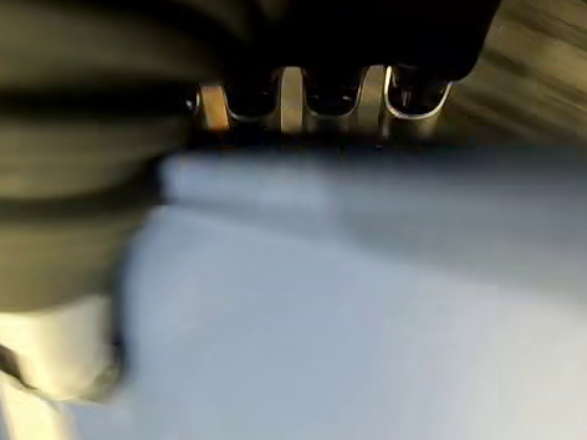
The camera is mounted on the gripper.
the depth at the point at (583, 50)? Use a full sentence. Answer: The estimated depth of the point at (583, 50) from the camera is 56.9 cm.
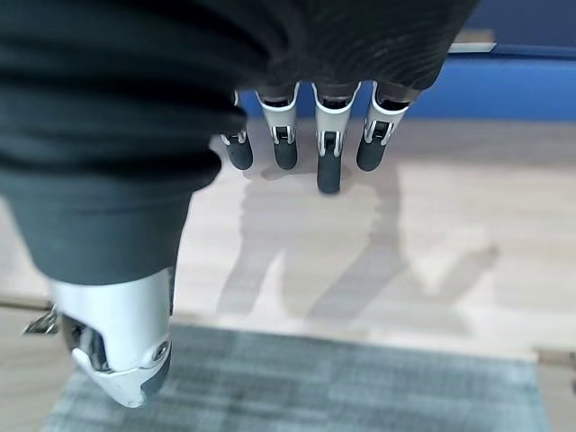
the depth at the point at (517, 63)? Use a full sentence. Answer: The estimated depth of the point at (517, 63) from the camera is 15.3 cm.
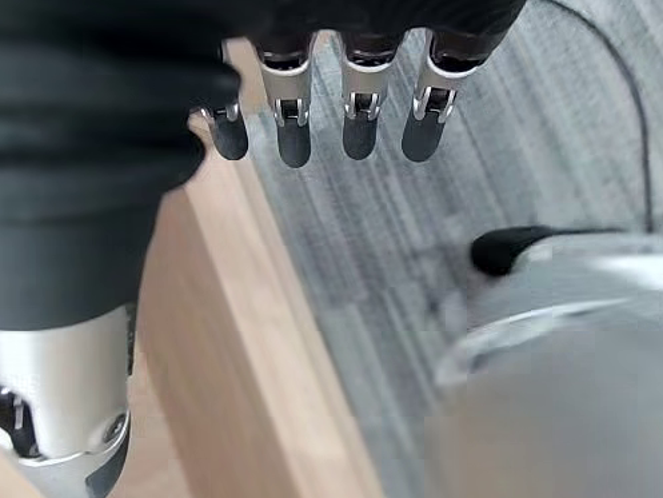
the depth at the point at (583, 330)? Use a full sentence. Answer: The estimated depth of the point at (583, 330) from the camera is 17.9 cm.
